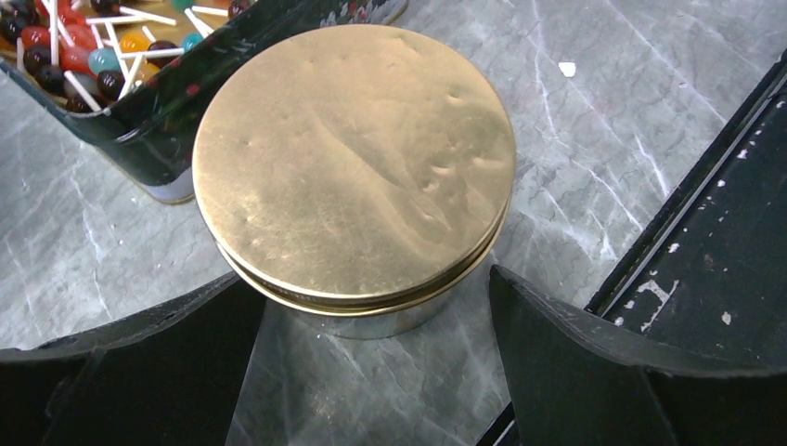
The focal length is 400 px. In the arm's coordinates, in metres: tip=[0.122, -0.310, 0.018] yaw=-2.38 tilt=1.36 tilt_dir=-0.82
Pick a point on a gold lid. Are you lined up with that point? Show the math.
Gold lid: pixel (356, 148)
Going straight down, the gripper lands at: (376, 272)
Error right in the picture ≈ -0.003 m
Error up in the picture ≈ 0.010 m
Picture right, in the arm's axes = (cos(yaw), sin(yaw)) = (cos(-2.38), sin(-2.38)) = (-0.724, -0.690)
Picture up, in the arm's axes = (-sin(yaw), cos(yaw)) = (0.690, -0.724)
Move = error right × picture right + error up × picture up = -0.003 × (-0.724, -0.690) + 0.010 × (0.690, -0.724) = (0.009, -0.005) m
New position = tip + move = (0.122, -0.310) + (0.009, -0.005) = (0.131, -0.315) m
Length of the move = √(0.009² + (-0.005)²) = 0.010 m
Lined up (within 0.02 m)? 0.010 < 0.02, so yes
